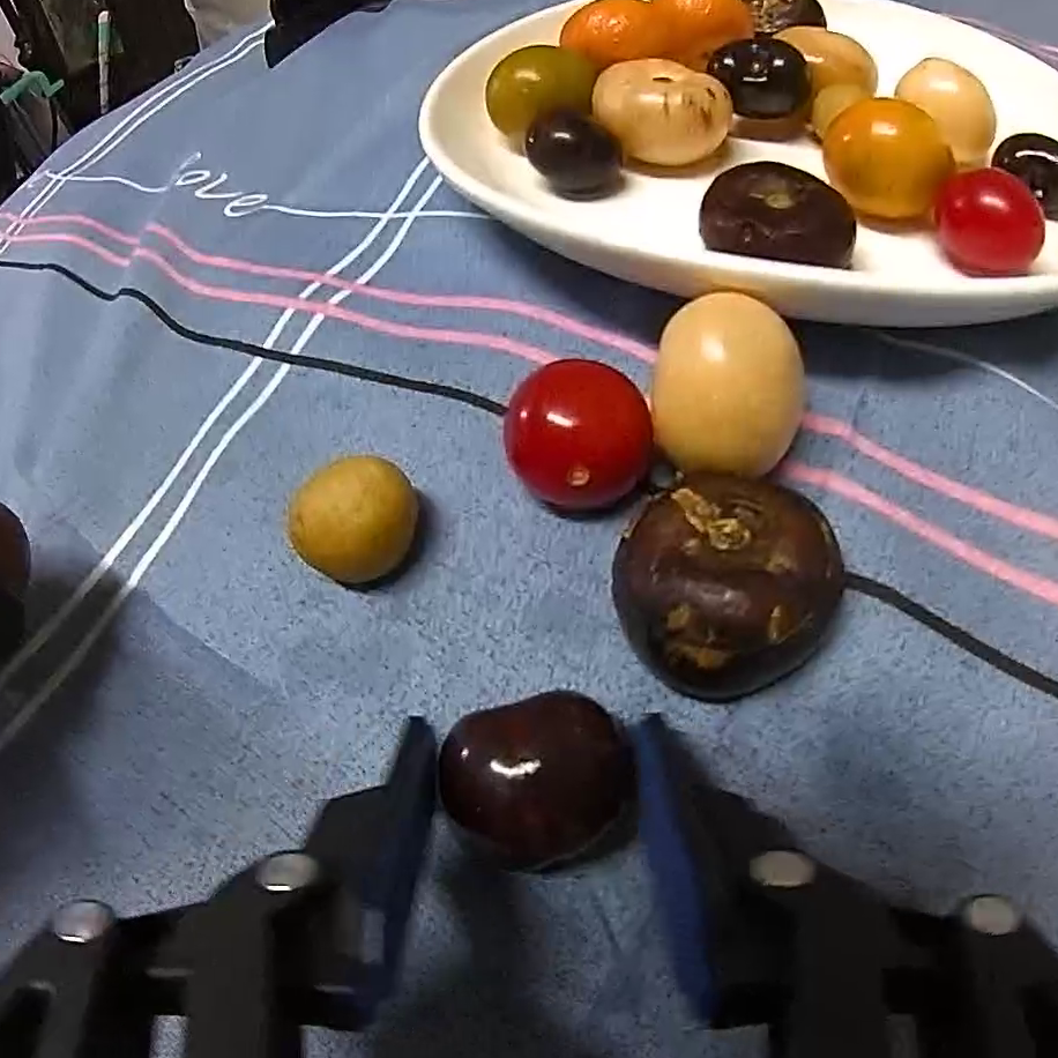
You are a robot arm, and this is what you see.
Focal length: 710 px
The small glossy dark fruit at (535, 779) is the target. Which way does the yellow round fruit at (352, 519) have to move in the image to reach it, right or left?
right
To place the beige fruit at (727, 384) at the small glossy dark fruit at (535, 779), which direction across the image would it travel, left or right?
left
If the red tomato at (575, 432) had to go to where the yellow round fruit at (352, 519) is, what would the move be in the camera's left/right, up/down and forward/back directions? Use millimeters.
45 to the left, 17 down, 5 forward
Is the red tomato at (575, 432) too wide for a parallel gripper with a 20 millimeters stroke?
yes
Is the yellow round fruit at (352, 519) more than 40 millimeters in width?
no
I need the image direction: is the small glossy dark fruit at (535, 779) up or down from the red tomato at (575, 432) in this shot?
down
